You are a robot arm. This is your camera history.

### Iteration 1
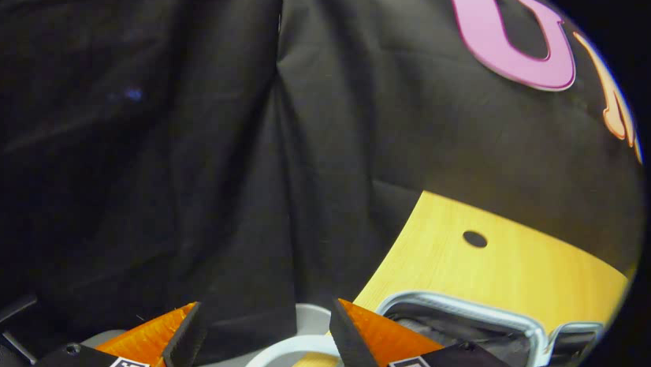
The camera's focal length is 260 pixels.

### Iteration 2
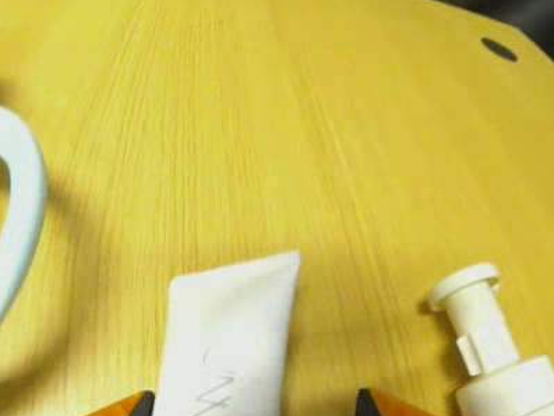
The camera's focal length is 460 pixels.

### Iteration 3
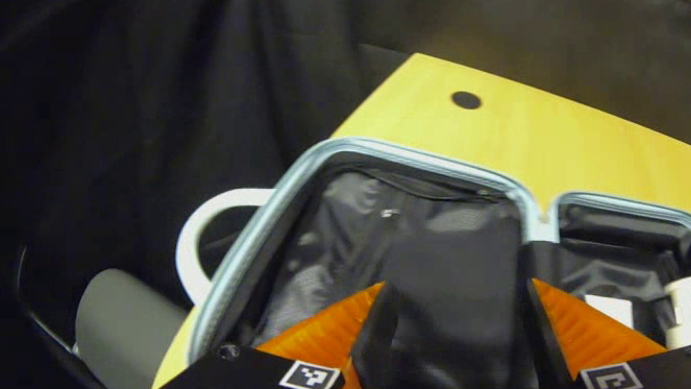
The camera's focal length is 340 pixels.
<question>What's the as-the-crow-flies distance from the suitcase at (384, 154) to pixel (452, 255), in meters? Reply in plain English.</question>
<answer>Roughly 0.125 m.</answer>
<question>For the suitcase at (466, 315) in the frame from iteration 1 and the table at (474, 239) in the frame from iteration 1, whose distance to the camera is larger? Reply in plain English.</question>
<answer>Looks like the table.</answer>
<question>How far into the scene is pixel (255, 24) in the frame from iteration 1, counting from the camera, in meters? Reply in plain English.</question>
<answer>It's about 0.457 m away.</answer>
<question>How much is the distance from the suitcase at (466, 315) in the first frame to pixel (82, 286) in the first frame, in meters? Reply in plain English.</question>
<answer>0.652 m or so.</answer>
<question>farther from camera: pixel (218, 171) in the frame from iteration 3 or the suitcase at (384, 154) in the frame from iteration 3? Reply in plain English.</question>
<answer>Pixel (218, 171) in the frame from iteration 3, I'd say.</answer>
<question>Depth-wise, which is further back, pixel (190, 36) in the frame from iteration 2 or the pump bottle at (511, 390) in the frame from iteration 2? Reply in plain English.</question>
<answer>Pixel (190, 36) in the frame from iteration 2 is further.</answer>
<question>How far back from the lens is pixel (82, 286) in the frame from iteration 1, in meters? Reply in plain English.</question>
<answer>About 0.291 m from the camera.</answer>
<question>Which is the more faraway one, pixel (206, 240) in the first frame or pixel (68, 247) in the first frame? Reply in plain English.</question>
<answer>Pixel (206, 240) in the first frame is further.</answer>
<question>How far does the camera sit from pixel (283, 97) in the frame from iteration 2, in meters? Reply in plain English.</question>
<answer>About 0.293 m.</answer>
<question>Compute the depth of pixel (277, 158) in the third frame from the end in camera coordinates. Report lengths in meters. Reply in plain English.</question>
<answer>About 0.590 m.</answer>
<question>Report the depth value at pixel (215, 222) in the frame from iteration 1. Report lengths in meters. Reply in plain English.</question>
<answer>About 0.518 m from the camera.</answer>
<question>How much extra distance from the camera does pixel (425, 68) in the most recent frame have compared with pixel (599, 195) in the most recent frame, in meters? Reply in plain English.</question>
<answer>It's 0.324 m farther away.</answer>
